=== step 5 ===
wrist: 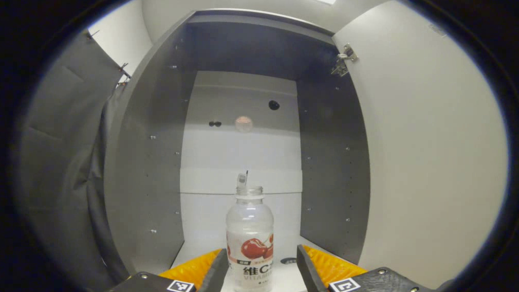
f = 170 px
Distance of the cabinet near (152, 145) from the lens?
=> 0.225 meters
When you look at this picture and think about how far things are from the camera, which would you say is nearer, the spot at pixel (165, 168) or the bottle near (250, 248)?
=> the bottle near (250, 248)
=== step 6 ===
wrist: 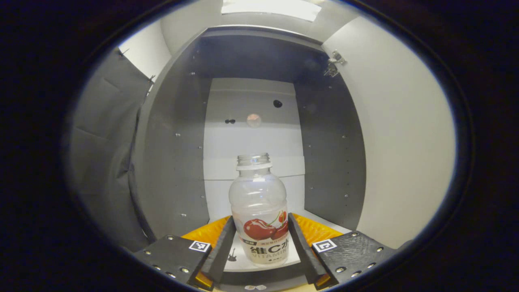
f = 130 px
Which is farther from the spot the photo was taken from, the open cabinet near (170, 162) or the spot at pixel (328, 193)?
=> the spot at pixel (328, 193)
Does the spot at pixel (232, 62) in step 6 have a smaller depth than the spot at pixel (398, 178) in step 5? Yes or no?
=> no
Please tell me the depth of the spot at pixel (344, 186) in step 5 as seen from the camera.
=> 0.304 meters
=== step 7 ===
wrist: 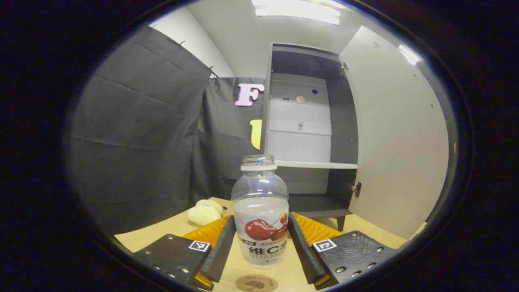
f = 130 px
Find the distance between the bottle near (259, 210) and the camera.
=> 0.102 meters
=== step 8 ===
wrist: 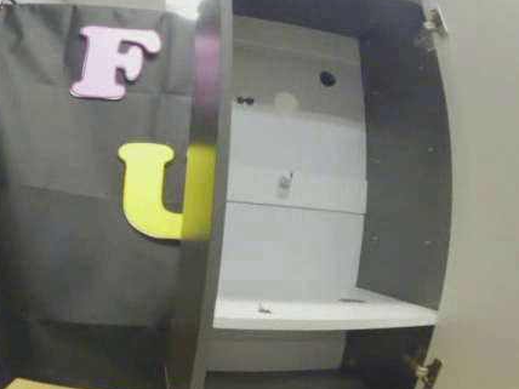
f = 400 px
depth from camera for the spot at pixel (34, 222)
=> 0.931 meters
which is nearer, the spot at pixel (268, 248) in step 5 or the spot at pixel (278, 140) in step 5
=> the spot at pixel (268, 248) in step 5
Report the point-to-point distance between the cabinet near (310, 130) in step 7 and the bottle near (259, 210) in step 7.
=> 0.677 meters
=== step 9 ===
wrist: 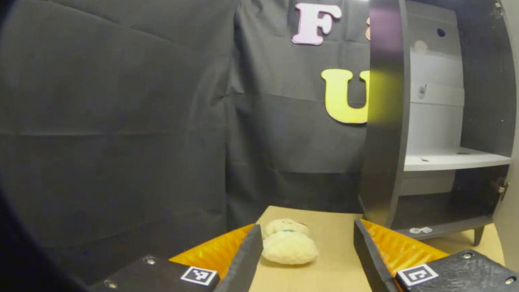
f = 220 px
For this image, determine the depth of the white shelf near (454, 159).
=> 0.390 meters
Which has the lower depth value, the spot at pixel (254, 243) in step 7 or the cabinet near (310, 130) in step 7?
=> the spot at pixel (254, 243) in step 7
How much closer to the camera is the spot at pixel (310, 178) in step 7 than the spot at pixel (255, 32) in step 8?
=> 0.172 meters
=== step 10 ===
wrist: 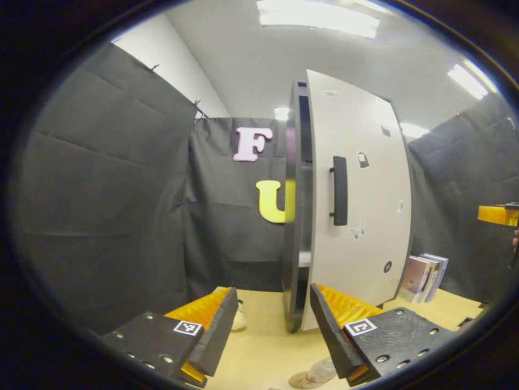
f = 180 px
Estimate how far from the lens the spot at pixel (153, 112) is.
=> 0.824 meters
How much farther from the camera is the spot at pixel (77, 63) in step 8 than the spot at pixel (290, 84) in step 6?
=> 0.638 meters
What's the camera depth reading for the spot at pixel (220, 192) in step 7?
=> 1.027 meters
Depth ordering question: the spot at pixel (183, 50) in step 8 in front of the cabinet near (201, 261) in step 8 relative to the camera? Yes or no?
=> no
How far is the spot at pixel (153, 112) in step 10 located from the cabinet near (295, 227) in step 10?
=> 1.101 meters
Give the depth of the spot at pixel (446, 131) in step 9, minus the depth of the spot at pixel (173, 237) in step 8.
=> -0.515 meters
